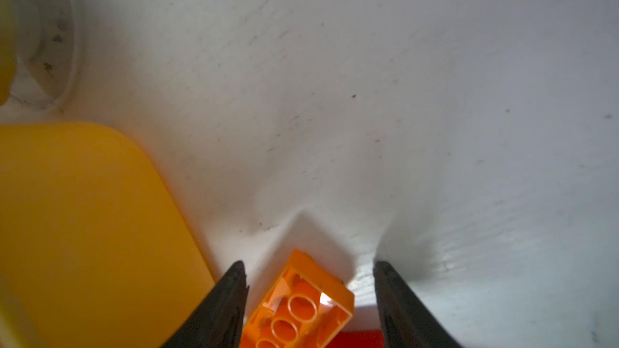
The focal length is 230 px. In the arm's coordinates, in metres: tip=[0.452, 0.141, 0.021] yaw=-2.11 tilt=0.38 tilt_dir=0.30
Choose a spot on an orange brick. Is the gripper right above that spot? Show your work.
Orange brick: at (306, 301)
Going straight down, the gripper lands at: (307, 266)
Gap right in the picture ≈ 0.000 m
Gap up in the picture ≈ -0.014 m
Picture right, in the arm's axes = (cos(yaw), sin(yaw)) = (cos(-2.11), sin(-2.11)) = (-0.513, -0.858)
Picture up, in the arm's axes = (-sin(yaw), cos(yaw)) = (0.858, -0.513)
Move = gap right × picture right + gap up × picture up = 0.000 × (-0.513, -0.858) + (-0.014) × (0.858, -0.513) = (-0.012, 0.007) m
New position = tip + move = (0.452, 0.141) + (-0.012, 0.007) = (0.440, 0.148) m
Distance to move = √((-0.012)² + 0.007²) = 0.014 m
Lined up (within 0.02 m)? 0.014 < 0.02, so yes
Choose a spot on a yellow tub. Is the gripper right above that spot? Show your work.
Yellow tub: at (83, 223)
Going straight down, the gripper lands at: (307, 266)
Gap right in the picture ≈ -0.069 m
Gap up in the picture ≈ 0.029 m
Picture right, in the arm's axes = (cos(yaw), sin(yaw)) = (cos(-2.11), sin(-2.11)) = (-0.513, -0.858)
Picture up, in the arm's axes = (-sin(yaw), cos(yaw)) = (0.858, -0.513)
Move = gap right × picture right + gap up × picture up = -0.069 × (-0.513, -0.858) + 0.029 × (0.858, -0.513) = (0.060, 0.044) m
New position = tip + move = (0.452, 0.141) + (0.060, 0.044) = (0.512, 0.185) m
Distance to move = √(0.060² + 0.044²) = 0.074 m
Lined up (within 0.02 m)? 0.074 ≥ 0.02, so no
